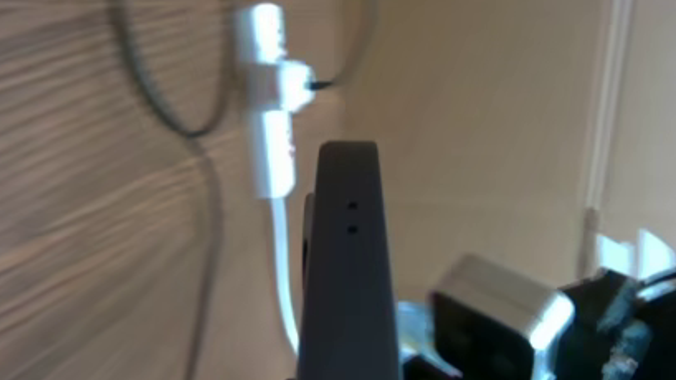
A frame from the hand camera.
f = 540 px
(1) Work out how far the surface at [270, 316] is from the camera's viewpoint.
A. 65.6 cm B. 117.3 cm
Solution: A.
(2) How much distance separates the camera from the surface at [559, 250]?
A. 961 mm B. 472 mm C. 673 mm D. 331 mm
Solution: A.
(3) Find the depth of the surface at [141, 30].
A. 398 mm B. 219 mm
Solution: A.
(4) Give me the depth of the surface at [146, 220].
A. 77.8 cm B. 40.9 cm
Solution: B.
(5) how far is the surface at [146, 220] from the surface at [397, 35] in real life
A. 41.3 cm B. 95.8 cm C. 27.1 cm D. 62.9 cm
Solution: D.
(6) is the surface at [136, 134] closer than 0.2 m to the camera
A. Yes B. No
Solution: B.
